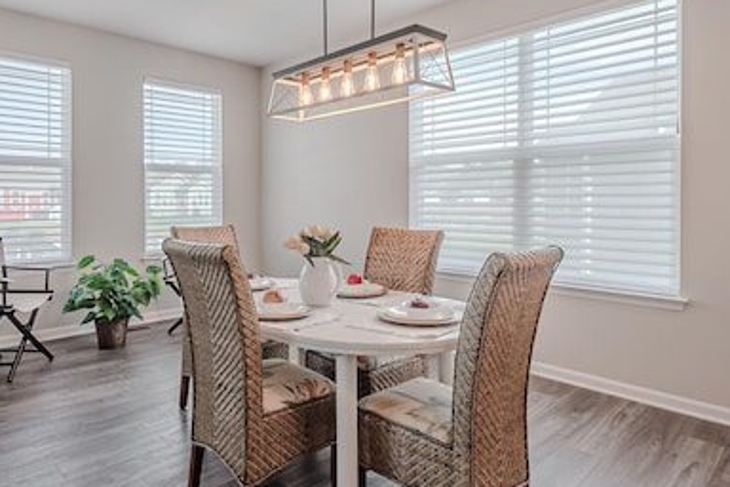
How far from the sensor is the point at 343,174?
4689mm

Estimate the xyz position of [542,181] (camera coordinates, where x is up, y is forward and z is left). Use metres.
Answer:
(0.42, 3.58, -1.13)

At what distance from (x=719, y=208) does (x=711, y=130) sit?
41 cm

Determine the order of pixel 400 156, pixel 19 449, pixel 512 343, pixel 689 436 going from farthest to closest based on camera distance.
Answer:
pixel 400 156 → pixel 689 436 → pixel 19 449 → pixel 512 343

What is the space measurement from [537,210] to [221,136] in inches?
122

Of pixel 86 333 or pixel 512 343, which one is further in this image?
pixel 86 333

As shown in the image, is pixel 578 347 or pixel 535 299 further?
pixel 578 347

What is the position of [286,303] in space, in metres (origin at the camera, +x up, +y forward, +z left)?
(-0.25, 2.22, 0.35)

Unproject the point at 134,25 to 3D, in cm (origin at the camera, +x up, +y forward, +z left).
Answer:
(184, 396, 195)

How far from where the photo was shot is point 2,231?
3.60 metres

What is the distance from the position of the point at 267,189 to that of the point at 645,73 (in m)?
3.49

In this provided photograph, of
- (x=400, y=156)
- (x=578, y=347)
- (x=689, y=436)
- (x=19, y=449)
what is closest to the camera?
(x=19, y=449)

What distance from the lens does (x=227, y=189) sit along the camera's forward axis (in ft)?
16.9

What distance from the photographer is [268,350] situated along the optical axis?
277cm

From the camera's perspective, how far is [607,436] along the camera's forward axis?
112 inches

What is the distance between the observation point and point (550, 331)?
12.0ft

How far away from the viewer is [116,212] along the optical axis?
4.26 metres

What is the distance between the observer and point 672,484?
2.43 m

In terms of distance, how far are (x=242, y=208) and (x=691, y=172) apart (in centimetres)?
378

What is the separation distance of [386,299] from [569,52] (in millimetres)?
2101

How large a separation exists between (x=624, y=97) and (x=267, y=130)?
11.1ft

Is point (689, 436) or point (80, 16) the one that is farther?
point (80, 16)

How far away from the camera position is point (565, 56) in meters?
3.43
